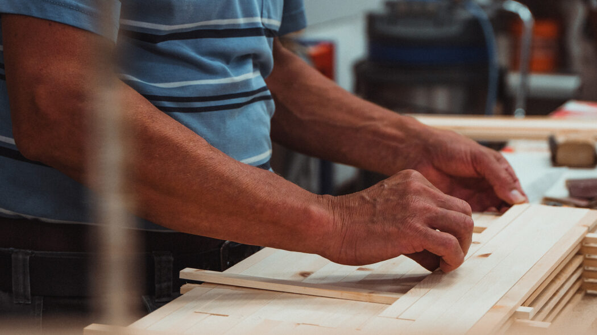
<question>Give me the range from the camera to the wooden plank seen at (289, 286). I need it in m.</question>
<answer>1.30</answer>
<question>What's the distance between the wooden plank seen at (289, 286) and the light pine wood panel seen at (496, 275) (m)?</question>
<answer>0.27</answer>
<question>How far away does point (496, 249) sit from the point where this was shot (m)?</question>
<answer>1.42</answer>
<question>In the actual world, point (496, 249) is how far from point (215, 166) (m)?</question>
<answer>0.43</answer>
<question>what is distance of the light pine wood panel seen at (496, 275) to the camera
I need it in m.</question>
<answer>1.32</answer>
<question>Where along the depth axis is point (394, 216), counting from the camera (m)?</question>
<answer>1.30</answer>
